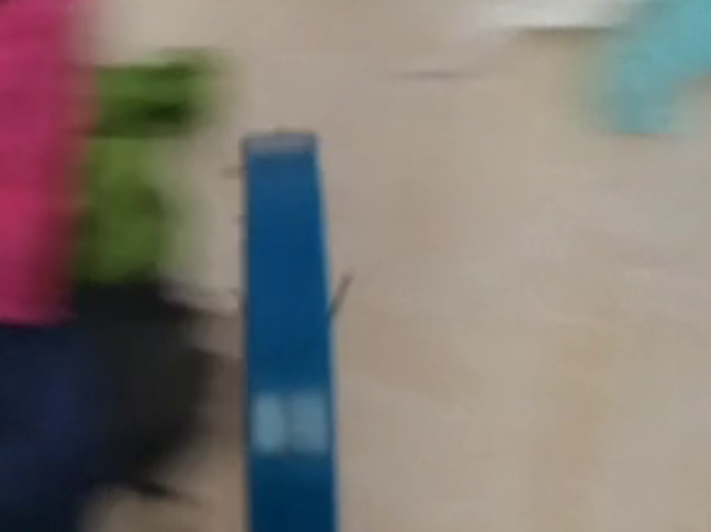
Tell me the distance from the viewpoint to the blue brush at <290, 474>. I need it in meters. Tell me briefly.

Close to 0.111 metres.

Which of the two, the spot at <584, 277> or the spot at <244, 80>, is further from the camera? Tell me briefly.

The spot at <584, 277>, by depth.

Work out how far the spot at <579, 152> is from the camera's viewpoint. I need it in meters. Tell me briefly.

I'd say 0.295 metres.

